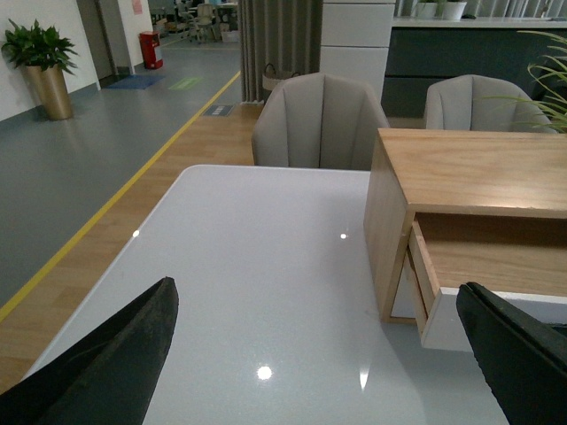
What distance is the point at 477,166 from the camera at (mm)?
485
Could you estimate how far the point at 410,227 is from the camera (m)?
0.414
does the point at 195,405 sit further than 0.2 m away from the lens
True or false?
true
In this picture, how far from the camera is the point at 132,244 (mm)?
695
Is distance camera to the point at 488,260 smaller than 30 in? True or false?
true
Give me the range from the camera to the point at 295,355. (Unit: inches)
19.1
